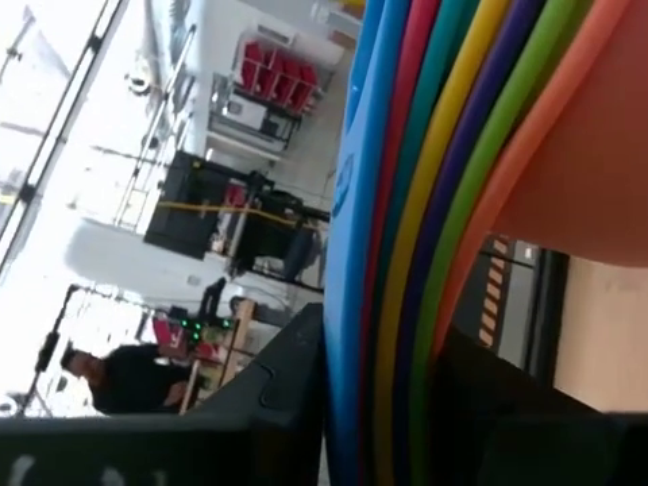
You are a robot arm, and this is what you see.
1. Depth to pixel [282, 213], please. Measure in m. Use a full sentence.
The distance from the camera to pixel [282, 213] is 2.92 m.
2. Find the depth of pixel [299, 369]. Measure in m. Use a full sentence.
Pixel [299, 369] is at a depth of 0.07 m.
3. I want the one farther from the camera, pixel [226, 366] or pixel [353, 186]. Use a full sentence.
Checking pixel [226, 366] against pixel [353, 186], the farther from the camera turns out to be pixel [226, 366].
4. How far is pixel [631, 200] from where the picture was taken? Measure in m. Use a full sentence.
From where the picture was taken, pixel [631, 200] is about 0.07 m away.
